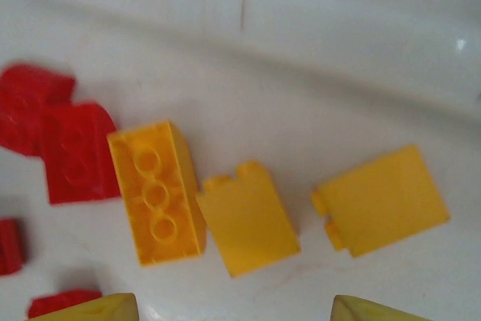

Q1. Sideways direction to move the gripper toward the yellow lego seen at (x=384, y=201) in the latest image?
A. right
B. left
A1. A

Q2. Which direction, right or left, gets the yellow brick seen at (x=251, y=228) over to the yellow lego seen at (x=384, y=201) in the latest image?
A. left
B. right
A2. B

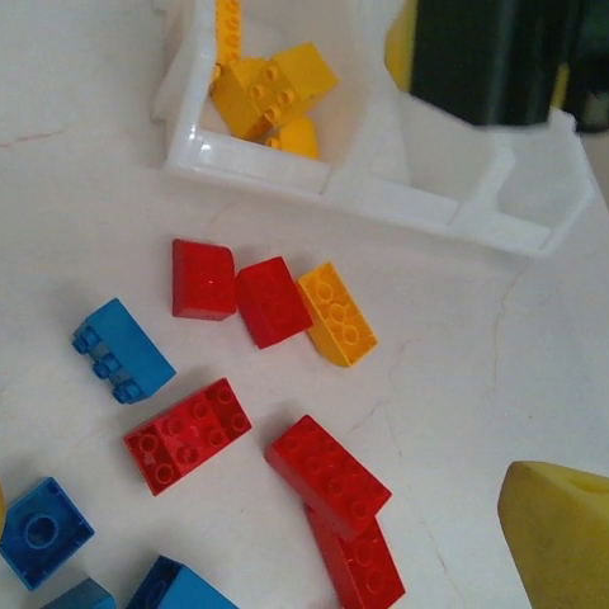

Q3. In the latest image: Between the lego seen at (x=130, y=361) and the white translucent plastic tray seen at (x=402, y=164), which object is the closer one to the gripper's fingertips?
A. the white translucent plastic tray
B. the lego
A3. B

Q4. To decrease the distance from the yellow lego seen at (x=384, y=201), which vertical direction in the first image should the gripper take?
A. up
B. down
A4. A

